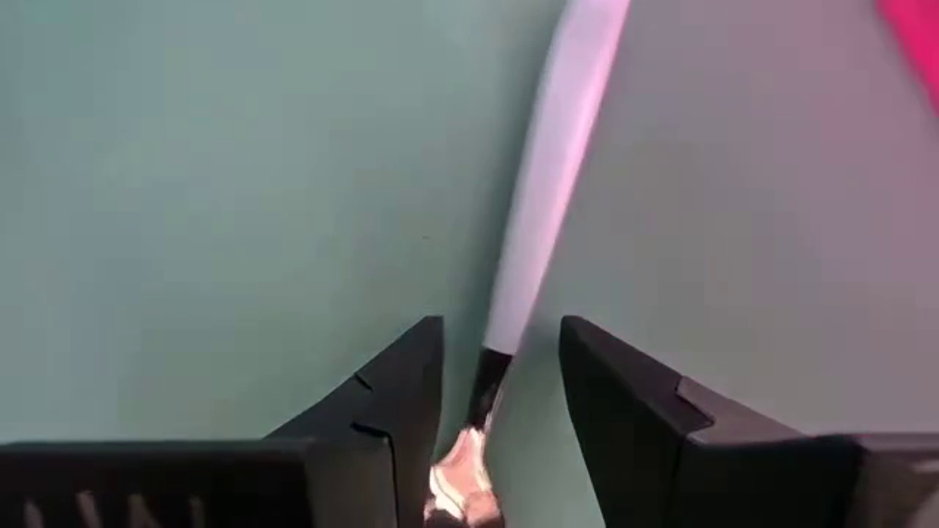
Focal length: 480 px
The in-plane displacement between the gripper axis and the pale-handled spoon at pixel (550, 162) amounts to 0.01 m right and 0.04 m up.
